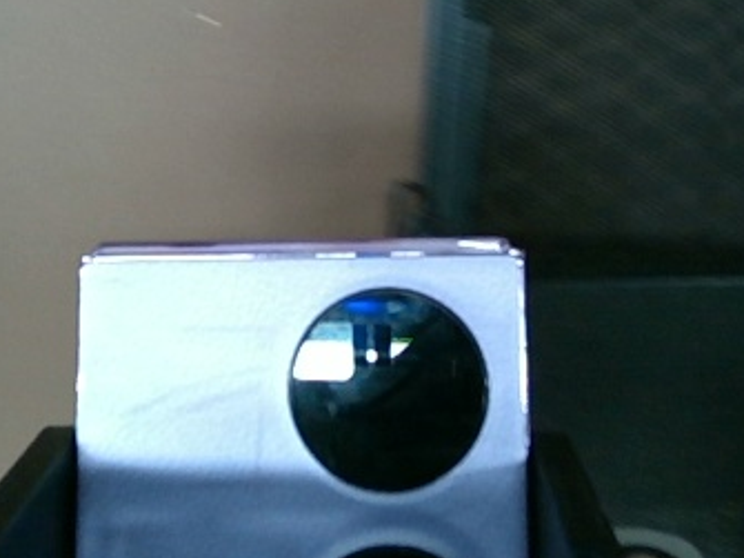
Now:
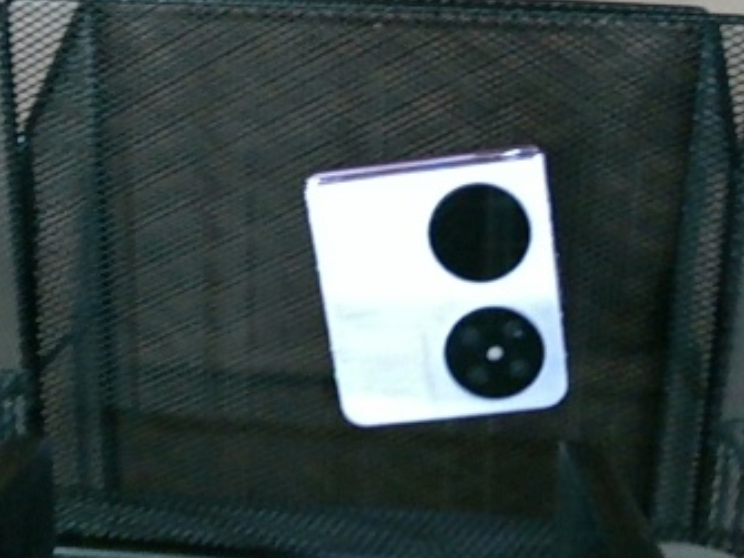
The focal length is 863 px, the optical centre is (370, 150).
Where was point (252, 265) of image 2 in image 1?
[550, 140]
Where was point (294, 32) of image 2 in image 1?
out of view
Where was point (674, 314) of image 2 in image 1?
out of view
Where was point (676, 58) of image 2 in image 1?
out of view
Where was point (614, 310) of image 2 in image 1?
out of view
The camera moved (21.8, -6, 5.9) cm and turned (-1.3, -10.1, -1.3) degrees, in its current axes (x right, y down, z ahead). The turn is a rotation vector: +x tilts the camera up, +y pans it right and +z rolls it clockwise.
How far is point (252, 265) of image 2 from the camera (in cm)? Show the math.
Same point in image 1: (550, 140)
Lens distortion: small
Corrected for the turn = (550, 140) rotated by (1.3, 10.1, 1.3) degrees = (717, 125)
Disparity in x = 717 - 252 = 465 px
Pixels from centre = 717 - 370 = 347 px
Depth = (focal length * move right - pixels from centre * move ahead) / disparity = (863 * 21.8 - 347 * 5.9) / 465 = (18813.4 - 2047.3) / 465 = 16766.1 / 465 = 36.1 cm
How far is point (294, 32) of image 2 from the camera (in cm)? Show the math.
Same point in image 1: out of view, so can't triangulate
Estimated depth ~ 33.8 cm
